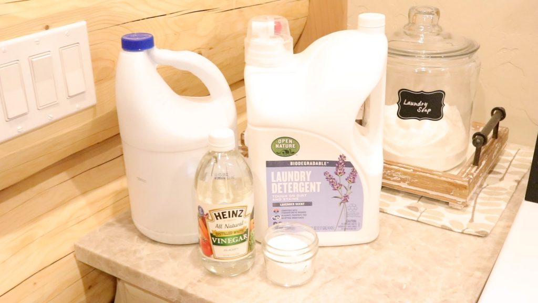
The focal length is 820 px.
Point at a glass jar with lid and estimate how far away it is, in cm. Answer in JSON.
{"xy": [428, 93], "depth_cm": 133.3}
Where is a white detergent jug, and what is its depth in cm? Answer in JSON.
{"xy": [316, 128], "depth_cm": 116.5}
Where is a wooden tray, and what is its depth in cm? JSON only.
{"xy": [445, 180], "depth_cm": 131.6}
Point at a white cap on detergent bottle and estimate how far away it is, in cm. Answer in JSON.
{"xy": [268, 41], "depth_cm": 117.7}
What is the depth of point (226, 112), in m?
1.224
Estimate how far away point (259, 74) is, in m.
1.179
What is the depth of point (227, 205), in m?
1.137
